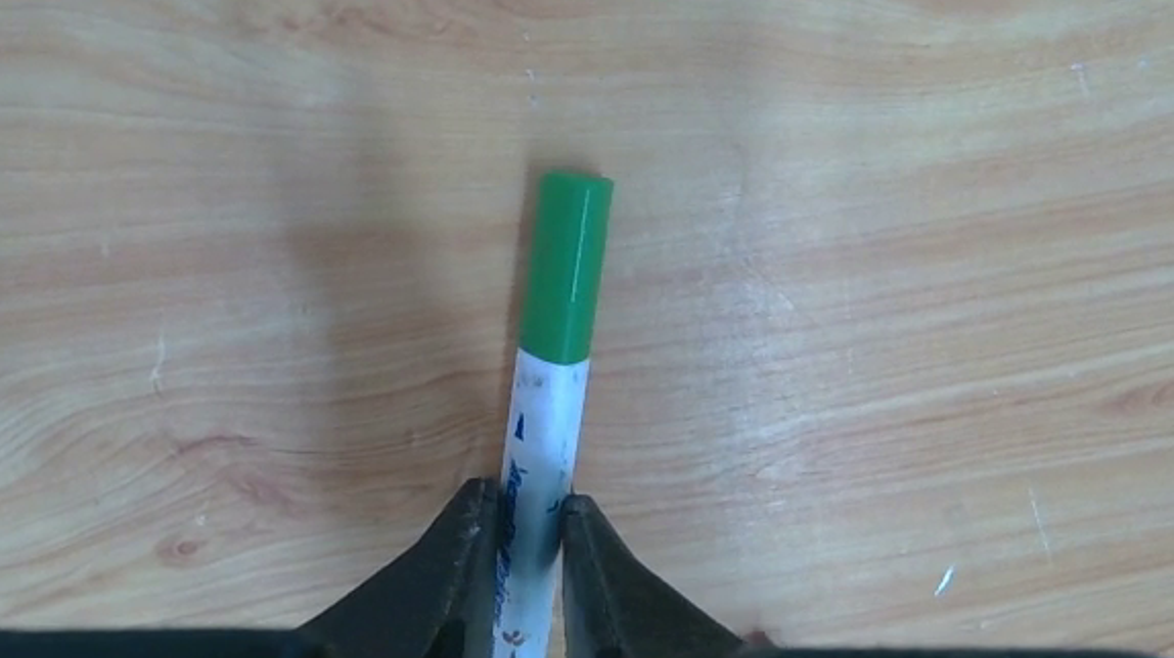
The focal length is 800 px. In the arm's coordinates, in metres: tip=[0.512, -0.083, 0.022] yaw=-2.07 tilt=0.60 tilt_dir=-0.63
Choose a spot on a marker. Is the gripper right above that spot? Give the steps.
Marker: pixel (549, 389)
Where the gripper would land: (528, 500)
Offset right in the image: about 0.002 m
Offset up in the image: about 0.024 m
Image right, in the arm's axes = (cos(yaw), sin(yaw)) = (cos(-2.07), sin(-2.07)) = (-0.479, -0.878)
Image up, in the arm's axes = (-sin(yaw), cos(yaw)) = (0.878, -0.479)
Move = offset right * image right + offset up * image up = 0.002 * (-0.479, -0.878) + 0.024 * (0.878, -0.479) = (0.020, -0.013) m
Goal = tip + move = (0.512, -0.083) + (0.020, -0.013) = (0.532, -0.096) m
Length of the move = sqrt(0.020^2 + (-0.013)^2) = 0.024 m
Lined up (within 0.02 m)? 0.024 >= 0.02, so no
